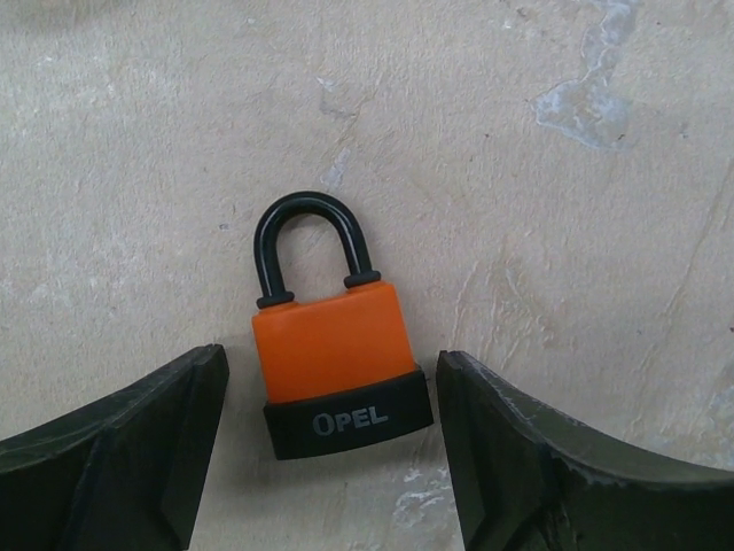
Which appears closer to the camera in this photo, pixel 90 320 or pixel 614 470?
pixel 614 470

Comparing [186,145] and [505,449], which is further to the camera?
[186,145]

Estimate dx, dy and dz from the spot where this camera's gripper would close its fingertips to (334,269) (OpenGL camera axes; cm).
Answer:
(0.1, 2.7, -0.5)

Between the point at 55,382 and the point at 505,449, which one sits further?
the point at 55,382

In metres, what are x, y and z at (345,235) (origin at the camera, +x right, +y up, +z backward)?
(-0.006, 0.011, -0.143)

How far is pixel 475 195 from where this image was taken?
154mm

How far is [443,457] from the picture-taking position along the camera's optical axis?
0.160 metres

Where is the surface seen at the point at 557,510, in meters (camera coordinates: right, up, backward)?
(0.025, -0.031, -0.064)

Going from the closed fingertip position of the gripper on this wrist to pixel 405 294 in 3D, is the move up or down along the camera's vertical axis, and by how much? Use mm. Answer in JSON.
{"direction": "up", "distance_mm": 20}

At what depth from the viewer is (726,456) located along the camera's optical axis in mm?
168

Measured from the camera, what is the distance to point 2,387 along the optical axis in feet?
0.485

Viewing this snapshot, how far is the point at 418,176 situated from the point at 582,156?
52mm

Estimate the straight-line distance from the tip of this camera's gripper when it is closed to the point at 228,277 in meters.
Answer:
0.040

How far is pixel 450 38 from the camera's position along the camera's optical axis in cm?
15.0

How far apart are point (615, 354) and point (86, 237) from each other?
171 mm

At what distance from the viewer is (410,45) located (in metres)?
0.149

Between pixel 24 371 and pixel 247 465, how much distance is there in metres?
0.074

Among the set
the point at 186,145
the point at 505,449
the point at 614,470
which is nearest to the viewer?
the point at 614,470

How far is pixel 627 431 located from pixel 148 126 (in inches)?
7.12

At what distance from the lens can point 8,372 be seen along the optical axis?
147 millimetres

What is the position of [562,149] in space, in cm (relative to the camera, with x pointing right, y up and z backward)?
(6.1, 3.9, -15.5)

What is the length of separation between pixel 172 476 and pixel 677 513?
94 mm

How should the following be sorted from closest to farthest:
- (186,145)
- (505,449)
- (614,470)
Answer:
(614,470)
(505,449)
(186,145)

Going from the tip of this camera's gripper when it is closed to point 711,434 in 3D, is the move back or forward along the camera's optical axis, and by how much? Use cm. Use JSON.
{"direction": "forward", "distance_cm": 1.9}

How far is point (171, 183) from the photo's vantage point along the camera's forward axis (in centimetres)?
14.7

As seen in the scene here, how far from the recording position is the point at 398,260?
154mm

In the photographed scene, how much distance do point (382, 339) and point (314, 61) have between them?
0.277 ft
